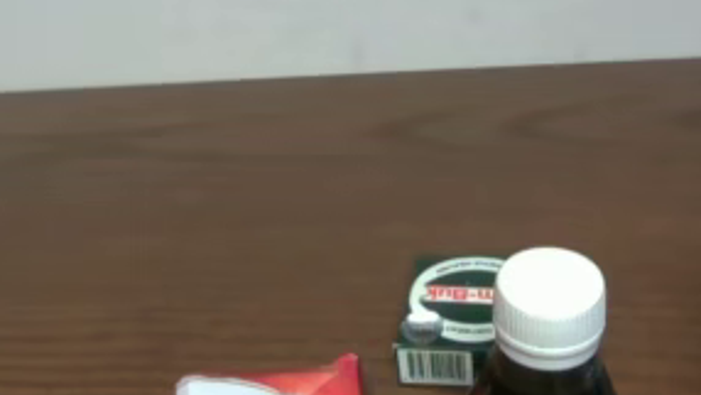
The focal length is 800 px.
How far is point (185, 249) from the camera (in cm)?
43.3
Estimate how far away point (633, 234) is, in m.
0.420
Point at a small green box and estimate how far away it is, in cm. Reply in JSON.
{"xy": [442, 342], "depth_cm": 32.5}
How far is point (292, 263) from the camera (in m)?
0.415
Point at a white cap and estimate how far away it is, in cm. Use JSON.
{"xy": [547, 280], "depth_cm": 21.4}
